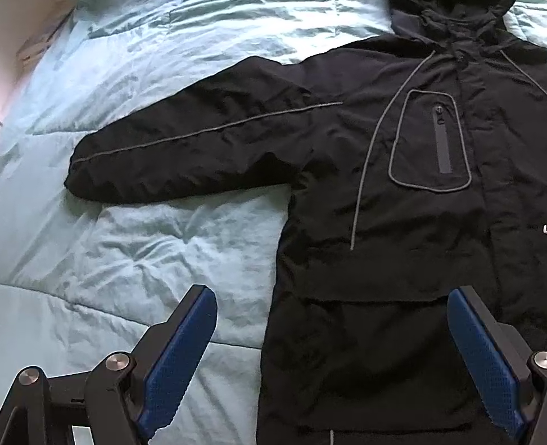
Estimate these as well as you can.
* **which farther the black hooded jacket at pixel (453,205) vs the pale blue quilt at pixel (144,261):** The pale blue quilt
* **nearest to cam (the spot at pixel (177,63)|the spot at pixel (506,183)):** The spot at pixel (506,183)
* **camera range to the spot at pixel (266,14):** 568 millimetres
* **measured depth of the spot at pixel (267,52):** 528 millimetres
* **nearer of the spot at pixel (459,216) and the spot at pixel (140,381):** The spot at pixel (140,381)
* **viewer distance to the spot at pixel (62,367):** 395 millimetres
